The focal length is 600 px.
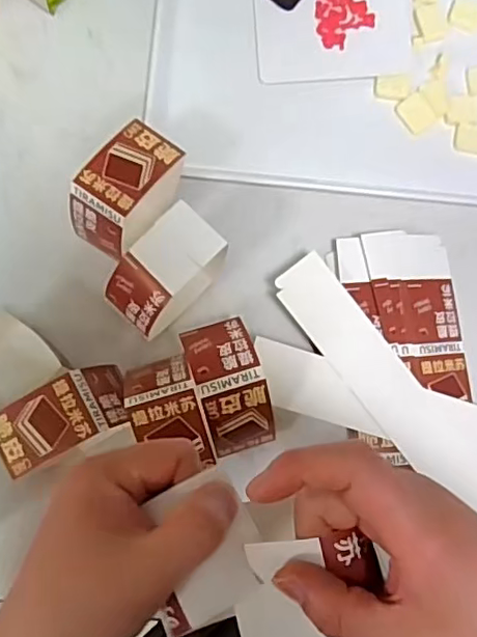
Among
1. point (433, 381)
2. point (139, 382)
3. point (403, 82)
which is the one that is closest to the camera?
point (139, 382)

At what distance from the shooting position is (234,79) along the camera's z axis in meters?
0.67

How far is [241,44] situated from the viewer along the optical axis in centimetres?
68.0

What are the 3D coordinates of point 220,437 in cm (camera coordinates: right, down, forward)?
(-1.6, 11.0, 54.5)

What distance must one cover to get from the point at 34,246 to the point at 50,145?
4.29 inches

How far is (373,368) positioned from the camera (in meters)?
0.59

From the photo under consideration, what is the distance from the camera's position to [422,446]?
58.6cm

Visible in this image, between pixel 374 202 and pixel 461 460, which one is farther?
pixel 374 202

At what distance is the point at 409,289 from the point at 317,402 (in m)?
0.15

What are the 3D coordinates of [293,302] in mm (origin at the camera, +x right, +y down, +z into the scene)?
(55, -14, 591)

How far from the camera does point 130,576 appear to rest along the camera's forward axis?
0.803 ft

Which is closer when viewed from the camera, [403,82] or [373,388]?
[373,388]

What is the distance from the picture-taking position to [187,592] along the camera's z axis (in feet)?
0.86

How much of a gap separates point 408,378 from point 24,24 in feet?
1.82

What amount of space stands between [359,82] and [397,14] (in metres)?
0.09

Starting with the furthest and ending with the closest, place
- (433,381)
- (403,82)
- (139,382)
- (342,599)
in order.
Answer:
1. (403,82)
2. (433,381)
3. (139,382)
4. (342,599)

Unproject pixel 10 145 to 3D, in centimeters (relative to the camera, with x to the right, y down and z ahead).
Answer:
(-23.6, -17.7, 65.6)

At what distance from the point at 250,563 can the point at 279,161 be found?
0.47 meters

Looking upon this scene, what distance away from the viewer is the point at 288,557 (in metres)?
0.27

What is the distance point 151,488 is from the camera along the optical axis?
274 mm

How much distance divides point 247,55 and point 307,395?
0.37 metres

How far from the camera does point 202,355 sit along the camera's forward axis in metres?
0.54

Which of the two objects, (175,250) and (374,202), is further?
(374,202)
